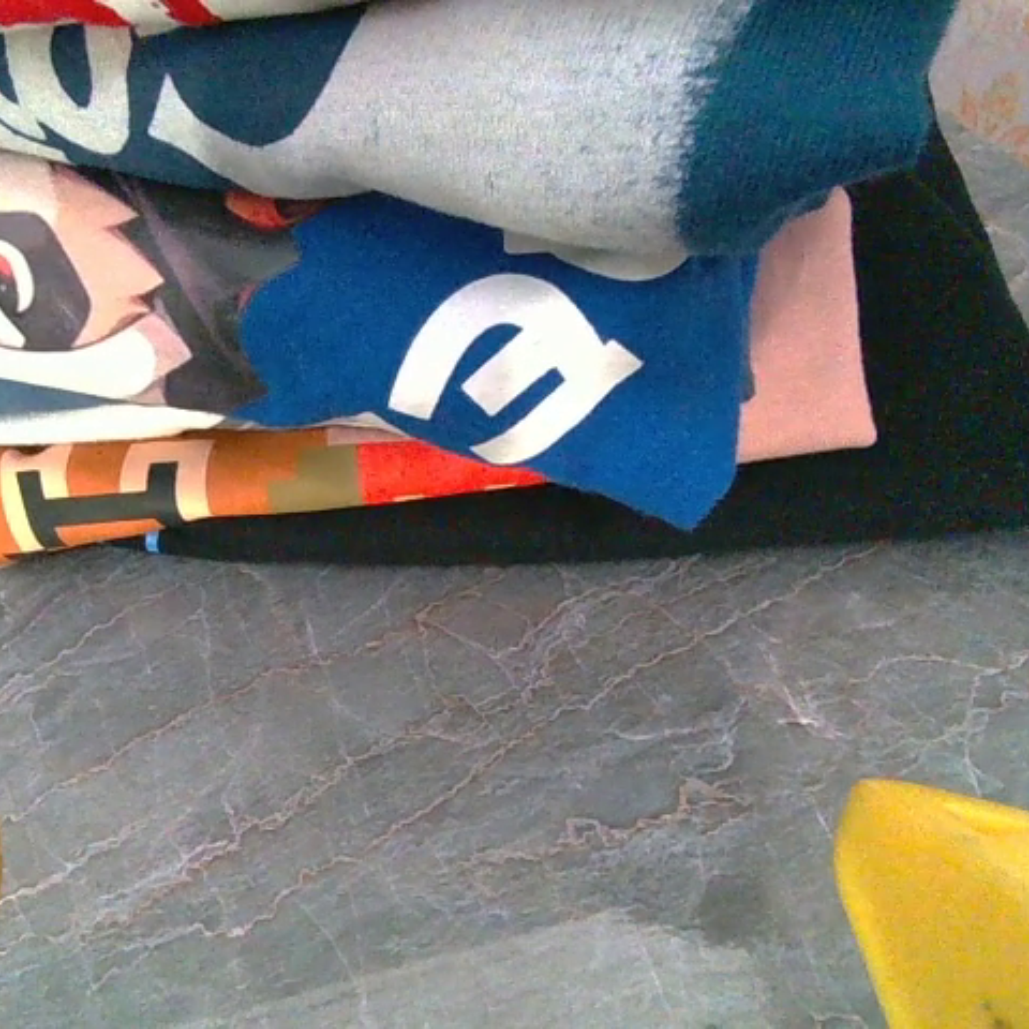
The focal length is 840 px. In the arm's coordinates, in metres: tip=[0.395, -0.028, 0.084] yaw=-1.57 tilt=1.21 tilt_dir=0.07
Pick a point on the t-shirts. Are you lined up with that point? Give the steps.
T-shirts: pixel (363, 236)
Where the gripper would land if lowered vertically: (480, 981)
Error right in the image ≈ -0.003 m
Error up in the image ≈ 0.071 m
Image right, in the arm's axes = (cos(yaw), sin(yaw)) = (cos(-1.57), sin(-1.57)) = (0.001, -1.000)
Image up, in the arm's axes = (-sin(yaw), cos(yaw)) = (1.000, 0.001)
Move = error right × image right + error up × image up = -0.003 × (0.001, -1.000) + 0.071 × (1.000, 0.001) = (0.071, 0.003) m
Target = tip + move = (0.395, -0.028) + (0.071, 0.003) = (0.466, -0.025) m
Length of the move = √(0.071² + 0.003²) = 0.071 m
Lined up (within 0.02 m)? 0.071 ≥ 0.02, so no
